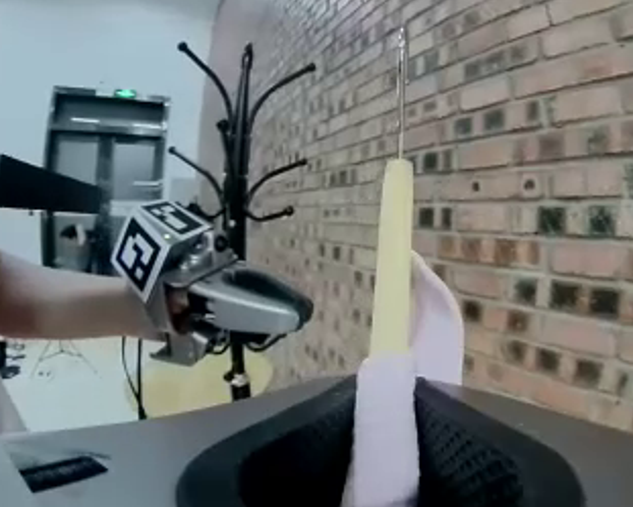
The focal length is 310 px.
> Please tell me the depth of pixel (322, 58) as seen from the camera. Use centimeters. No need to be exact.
The camera is 106 centimeters from pixel (322, 58).
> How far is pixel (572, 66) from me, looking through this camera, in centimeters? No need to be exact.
Somewhere near 33 centimeters.
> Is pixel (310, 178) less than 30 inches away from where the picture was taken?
no
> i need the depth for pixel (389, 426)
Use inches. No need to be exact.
I'd say 4 inches.
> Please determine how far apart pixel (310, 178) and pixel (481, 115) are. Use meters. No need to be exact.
My estimate is 0.76 meters.
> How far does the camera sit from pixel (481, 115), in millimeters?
About 504 millimeters from the camera.
